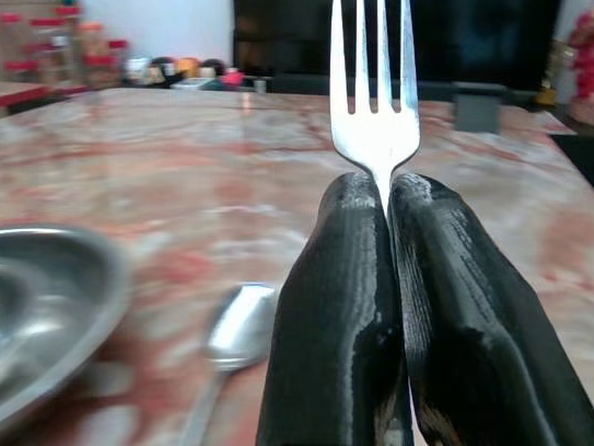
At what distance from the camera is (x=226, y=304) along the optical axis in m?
0.235

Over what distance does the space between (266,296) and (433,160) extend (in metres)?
0.341

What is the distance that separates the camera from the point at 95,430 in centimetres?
19.4

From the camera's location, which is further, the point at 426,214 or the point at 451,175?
the point at 451,175

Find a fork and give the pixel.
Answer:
(375,136)

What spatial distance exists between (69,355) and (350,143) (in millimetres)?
150

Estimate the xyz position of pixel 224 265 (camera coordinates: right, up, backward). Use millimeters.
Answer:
(-50, -30, -313)

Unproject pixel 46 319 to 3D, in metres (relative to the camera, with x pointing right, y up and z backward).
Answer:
(-0.122, -0.047, -0.220)

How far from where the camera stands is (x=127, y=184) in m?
0.453

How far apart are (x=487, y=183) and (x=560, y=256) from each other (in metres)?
0.143

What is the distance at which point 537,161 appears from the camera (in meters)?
0.503

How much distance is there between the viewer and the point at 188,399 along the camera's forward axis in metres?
0.208

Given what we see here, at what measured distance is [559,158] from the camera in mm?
509

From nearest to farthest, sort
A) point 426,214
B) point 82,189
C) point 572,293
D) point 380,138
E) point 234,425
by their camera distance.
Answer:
point 426,214 < point 380,138 < point 234,425 < point 572,293 < point 82,189

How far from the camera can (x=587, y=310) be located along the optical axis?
265 millimetres

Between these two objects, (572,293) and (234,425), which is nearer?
(234,425)

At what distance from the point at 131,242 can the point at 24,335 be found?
0.144 meters

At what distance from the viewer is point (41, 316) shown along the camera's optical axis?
21.8 cm
